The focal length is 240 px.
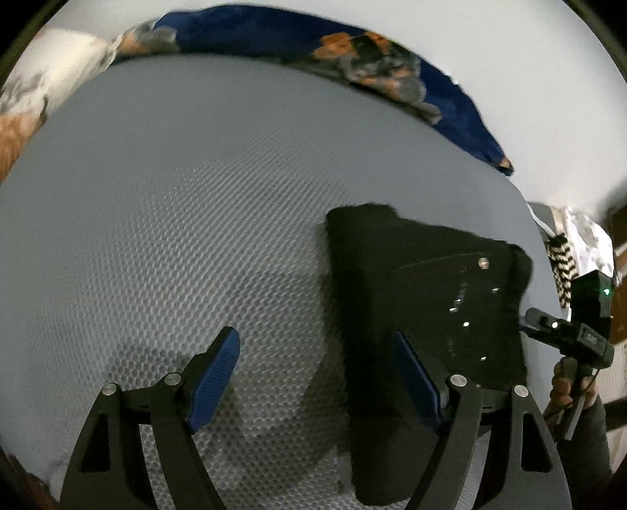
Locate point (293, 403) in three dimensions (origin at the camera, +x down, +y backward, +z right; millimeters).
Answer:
(75, -118, -10)

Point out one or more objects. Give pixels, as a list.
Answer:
- zigzag-patterned cloth (564, 263)
- grey mesh bed (176, 220)

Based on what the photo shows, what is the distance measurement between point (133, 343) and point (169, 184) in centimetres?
12.0

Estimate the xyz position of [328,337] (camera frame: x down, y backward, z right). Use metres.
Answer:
(0.044, -0.145, 0.010)

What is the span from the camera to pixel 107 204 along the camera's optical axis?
0.427 ft

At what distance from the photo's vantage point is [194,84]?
23.3cm

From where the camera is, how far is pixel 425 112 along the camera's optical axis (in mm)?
396

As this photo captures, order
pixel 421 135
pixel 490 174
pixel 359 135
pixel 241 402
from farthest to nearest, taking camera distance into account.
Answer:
pixel 490 174 > pixel 421 135 > pixel 359 135 > pixel 241 402

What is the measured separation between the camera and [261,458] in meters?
0.096

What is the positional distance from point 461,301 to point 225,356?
155 mm

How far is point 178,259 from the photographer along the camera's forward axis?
0.133 metres

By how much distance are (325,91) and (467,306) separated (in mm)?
366

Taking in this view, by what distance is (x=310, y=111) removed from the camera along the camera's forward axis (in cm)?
27.2

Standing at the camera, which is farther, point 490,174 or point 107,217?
point 490,174

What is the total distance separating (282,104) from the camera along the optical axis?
0.260 m

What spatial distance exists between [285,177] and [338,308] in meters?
0.117

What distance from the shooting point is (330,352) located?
5.52 inches

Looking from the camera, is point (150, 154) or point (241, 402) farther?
point (150, 154)
